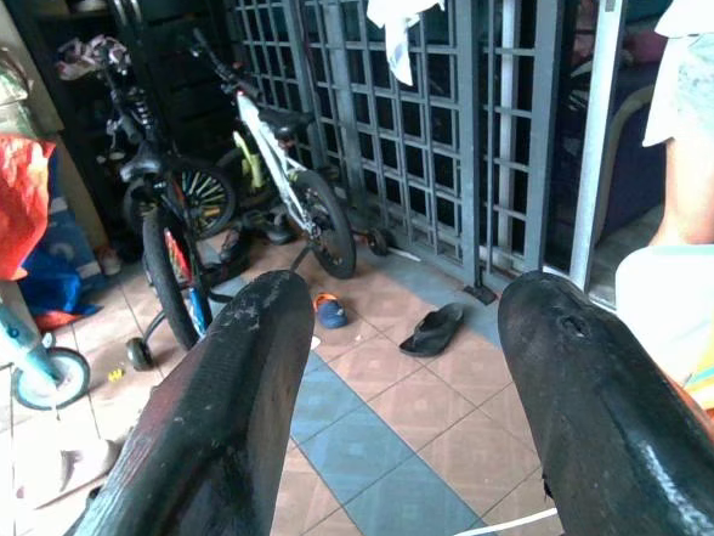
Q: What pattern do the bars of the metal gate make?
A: The bars cross each other to form a grid of rectangular openings.
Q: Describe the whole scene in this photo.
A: Two dark gripper fingers reach over a tiled floor in a cluttered entrance area. Bicycles and scattered footwear are on the left and in the middle, next to a grey metal gate. At the right edge, part of a person is visible near the open doorway.
Q: Let me know whether the surface at x=119, y=370 is farther from the camera than 3 metres. (yes/no)
A: no
